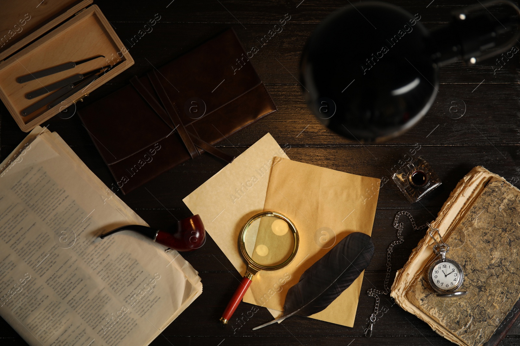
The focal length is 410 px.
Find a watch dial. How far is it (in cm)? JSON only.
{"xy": [446, 275], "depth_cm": 52.1}
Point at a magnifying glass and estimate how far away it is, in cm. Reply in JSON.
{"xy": [263, 250], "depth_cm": 54.8}
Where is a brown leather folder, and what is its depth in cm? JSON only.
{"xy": [176, 111], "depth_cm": 54.2}
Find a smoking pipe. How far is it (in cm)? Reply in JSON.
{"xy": [173, 234], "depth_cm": 51.8}
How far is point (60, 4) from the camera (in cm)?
54.6
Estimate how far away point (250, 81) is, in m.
0.550
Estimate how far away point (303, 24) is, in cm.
57.5
